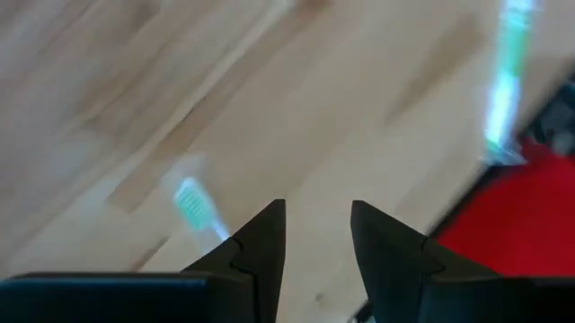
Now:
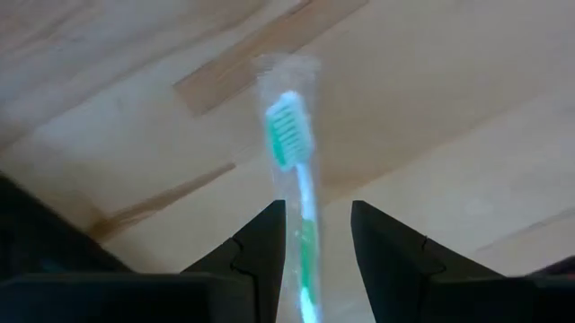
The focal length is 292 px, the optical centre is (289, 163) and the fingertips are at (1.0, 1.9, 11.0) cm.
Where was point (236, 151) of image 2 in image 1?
[164, 229]
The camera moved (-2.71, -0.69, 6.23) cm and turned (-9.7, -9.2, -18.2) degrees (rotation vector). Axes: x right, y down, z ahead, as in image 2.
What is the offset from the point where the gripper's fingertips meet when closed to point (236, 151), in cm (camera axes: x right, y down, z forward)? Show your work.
Same point in image 1: (164, 229)
Lens distortion: small, but the parallax is too slight for a reliable depth
Estimated depth ≈ 12.6 cm
Right of the camera = (x - centre x) * depth / focal length = (236 - 289) * 12.6 / 292 = -2.3 cm
Down from the camera = (y - centre y) * depth / focal length = (151 - 163) * 12.6 / 292 = -0.5 cm
Offset = (right, down, depth) - fingertips = (-2.3, -0.5, 12.6) - (1.0, 1.9, 11.0) = (-3.3, -2.4, 1.6) cm
Between the fingers? no
